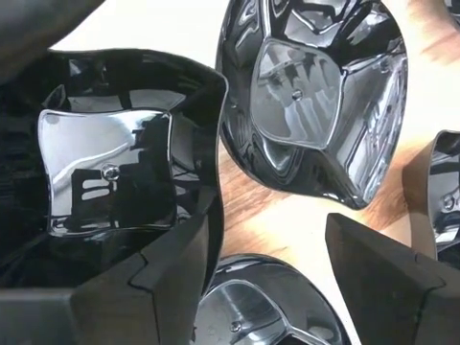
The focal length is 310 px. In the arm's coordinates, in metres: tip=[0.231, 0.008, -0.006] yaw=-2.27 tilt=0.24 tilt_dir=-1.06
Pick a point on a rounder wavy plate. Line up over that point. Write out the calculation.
Rounder wavy plate: at (316, 86)
Where the gripper would land: (254, 203)
Gap right in the image ≈ 0.029 m
Gap up in the image ≈ 0.056 m
Image right, in the arm's axes = (cos(yaw), sin(yaw)) = (cos(-2.27), sin(-2.27)) = (-0.644, -0.765)
Image up, in the arm's axes = (-sin(yaw), cos(yaw)) = (0.765, -0.644)
Move = gap right · image right + gap up · image up = 0.029 · (-0.644, -0.765) + 0.056 · (0.765, -0.644) = (0.024, -0.058) m
Goal = tip + move = (0.231, 0.008) + (0.024, -0.058) = (0.255, -0.050) m
Length of the move = √(0.024² + (-0.058)²) = 0.063 m
Lined up before moving (within 0.02 m)? 0.063 ≥ 0.02, so no
